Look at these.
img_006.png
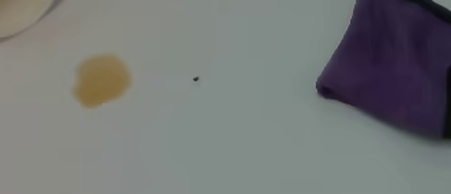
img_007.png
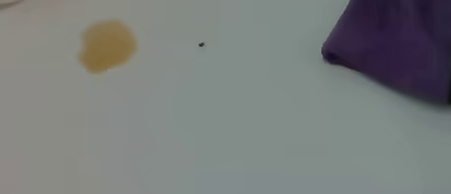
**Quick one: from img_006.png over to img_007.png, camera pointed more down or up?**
Down.

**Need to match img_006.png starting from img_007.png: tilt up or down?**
Up.

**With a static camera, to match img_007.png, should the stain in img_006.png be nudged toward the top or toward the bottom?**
Toward the top.

